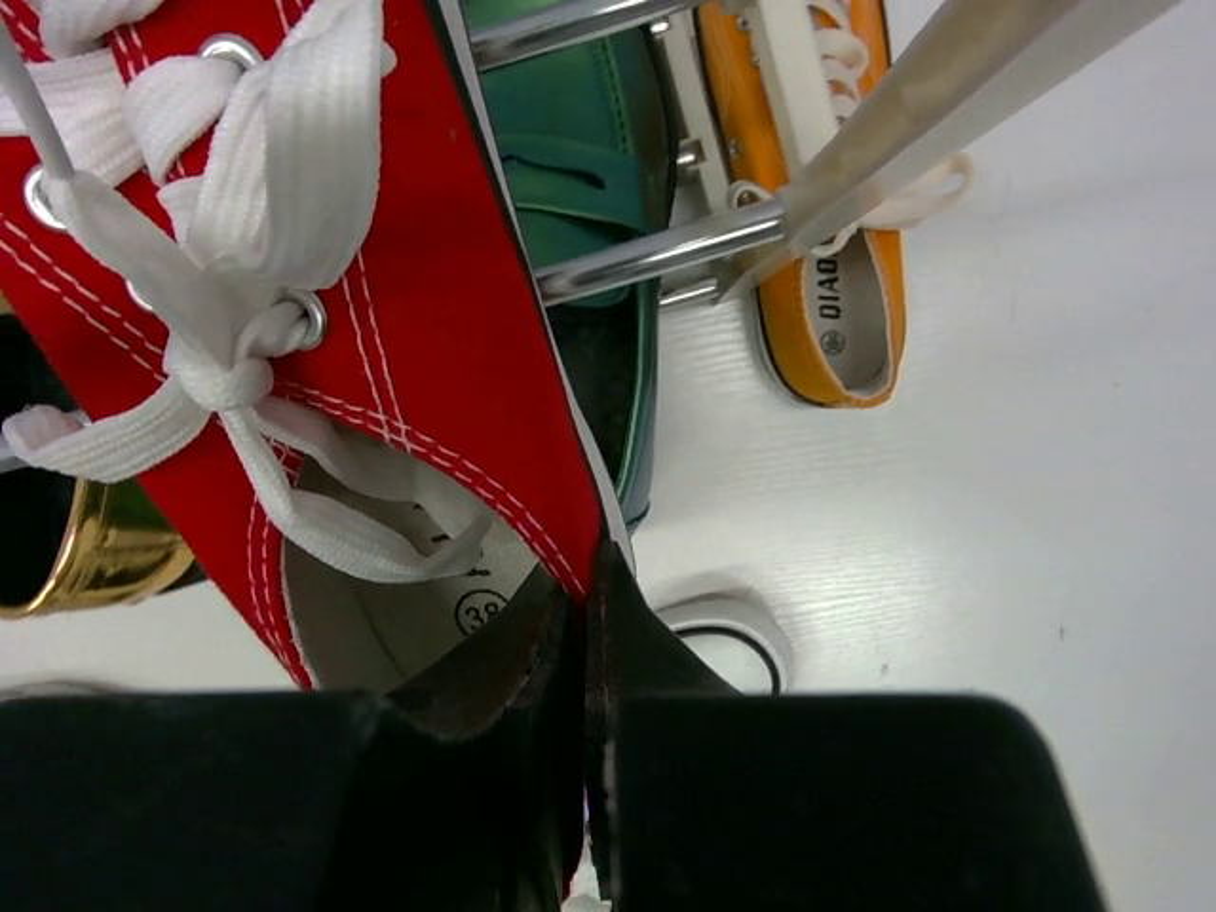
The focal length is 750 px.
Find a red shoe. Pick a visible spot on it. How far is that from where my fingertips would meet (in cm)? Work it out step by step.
Where the fingertips would meet: at (585, 558), depth ≈ 14.9 cm
Red shoe: at (323, 375), depth ≈ 11.7 cm
Forward = object depth - fingertip depth = 11.7 - 14.9 = -3.2 cm
Right of the fingertips ≈ -4.0 cm
Down from the fingertips ≈ -3.3 cm
Straight-line distance = √(forward² + right² + down²) = √((-3.2)² + (-4.0)² + (-3.3)²) = 6.1 cm
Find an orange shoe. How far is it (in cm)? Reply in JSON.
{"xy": [804, 61], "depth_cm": 17.0}
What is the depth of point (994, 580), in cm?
38.1
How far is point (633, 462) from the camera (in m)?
0.281
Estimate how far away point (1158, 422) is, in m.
0.368
